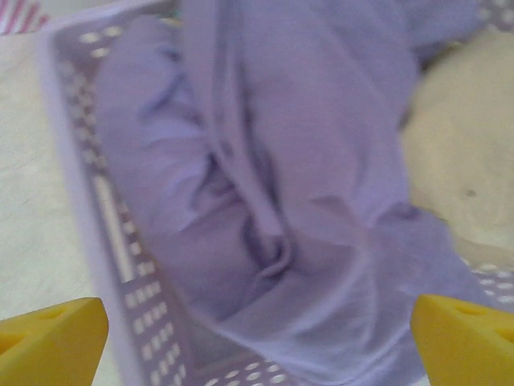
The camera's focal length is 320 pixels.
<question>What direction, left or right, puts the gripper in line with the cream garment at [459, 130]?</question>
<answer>right</answer>
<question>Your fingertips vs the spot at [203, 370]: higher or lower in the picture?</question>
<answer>higher</answer>
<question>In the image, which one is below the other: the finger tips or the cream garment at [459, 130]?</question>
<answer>the finger tips</answer>
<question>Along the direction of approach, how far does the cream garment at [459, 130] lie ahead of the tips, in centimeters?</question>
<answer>11.6</answer>
